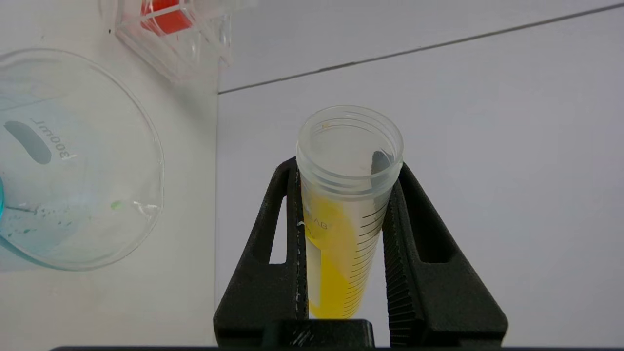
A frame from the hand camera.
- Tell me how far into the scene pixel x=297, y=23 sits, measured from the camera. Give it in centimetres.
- 44.4 cm from the camera.
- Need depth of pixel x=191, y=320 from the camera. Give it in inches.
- The depth is 12.6 in.
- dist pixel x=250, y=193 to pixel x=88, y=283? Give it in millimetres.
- Estimated: 200 mm.
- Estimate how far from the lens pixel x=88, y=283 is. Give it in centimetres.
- It's 21.8 cm away.
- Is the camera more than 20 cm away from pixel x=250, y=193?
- yes
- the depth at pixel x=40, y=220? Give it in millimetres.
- It's about 192 mm away.
